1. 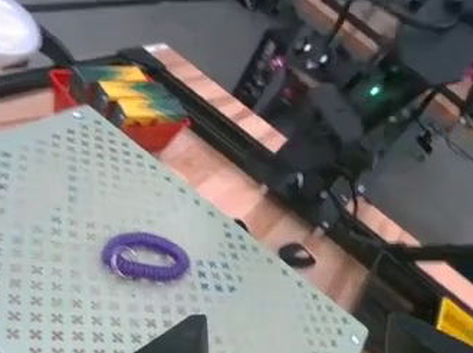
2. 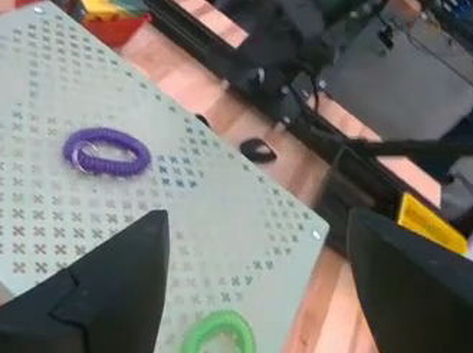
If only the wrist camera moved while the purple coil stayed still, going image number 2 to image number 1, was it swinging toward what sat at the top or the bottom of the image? the top
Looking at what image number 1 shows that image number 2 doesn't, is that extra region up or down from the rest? up
